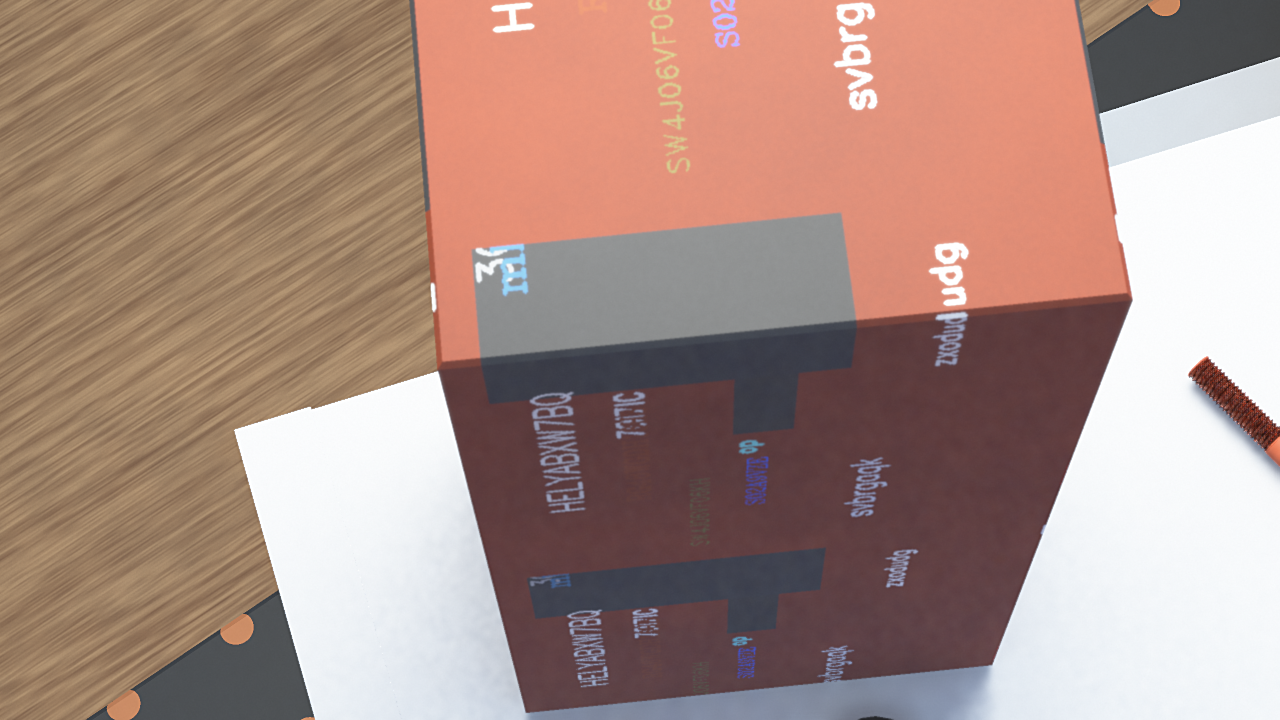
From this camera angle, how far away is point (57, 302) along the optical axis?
1686 mm

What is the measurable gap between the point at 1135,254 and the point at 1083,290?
208 millimetres

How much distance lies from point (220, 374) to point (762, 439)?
1.313 metres

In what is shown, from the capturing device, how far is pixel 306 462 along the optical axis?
53.7 cm

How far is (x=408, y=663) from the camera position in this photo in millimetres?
521

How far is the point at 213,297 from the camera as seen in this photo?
1.685 m

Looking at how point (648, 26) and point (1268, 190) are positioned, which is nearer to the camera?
point (648, 26)

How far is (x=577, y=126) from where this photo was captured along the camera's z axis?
1.172 ft

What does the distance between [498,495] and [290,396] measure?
1280 millimetres

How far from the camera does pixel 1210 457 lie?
0.533m

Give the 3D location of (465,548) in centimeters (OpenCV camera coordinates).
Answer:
(-3.5, 3.8, 53.0)

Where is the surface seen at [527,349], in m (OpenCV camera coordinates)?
(-0.015, -0.001, 0.346)

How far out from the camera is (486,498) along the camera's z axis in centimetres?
39.5

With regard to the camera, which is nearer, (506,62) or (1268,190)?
(506,62)

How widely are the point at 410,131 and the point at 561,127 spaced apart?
1380 millimetres

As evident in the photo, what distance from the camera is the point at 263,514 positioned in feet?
1.748

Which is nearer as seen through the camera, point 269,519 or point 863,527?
point 863,527
